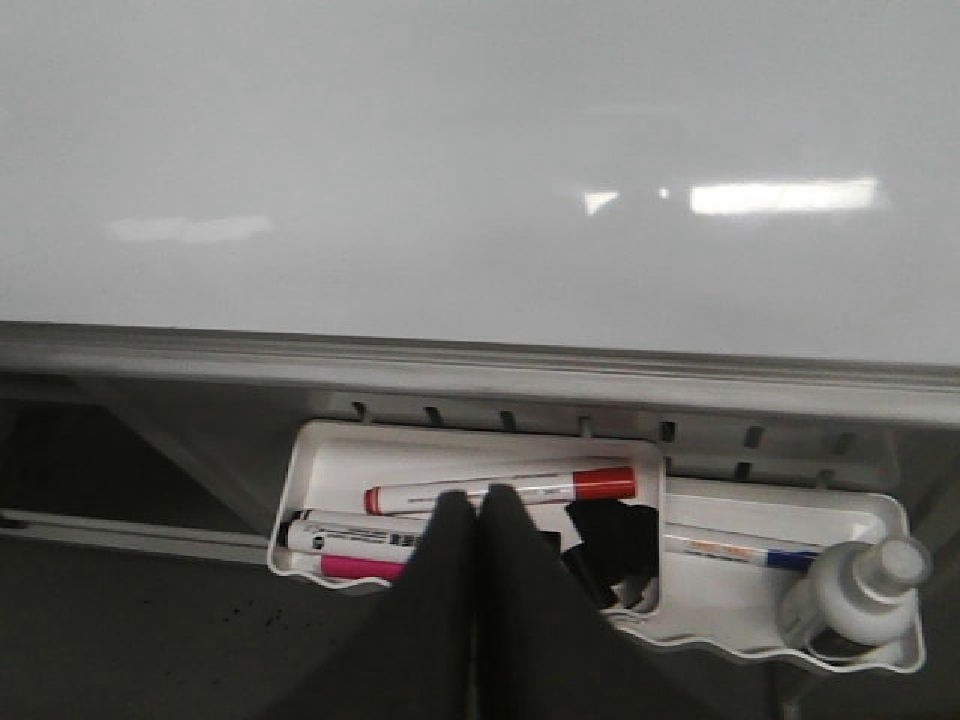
What's the spacing between the jaw tips and the marker located at column 615, row 483? Reply in plain English.
Answer:
I estimate 25.6 cm.
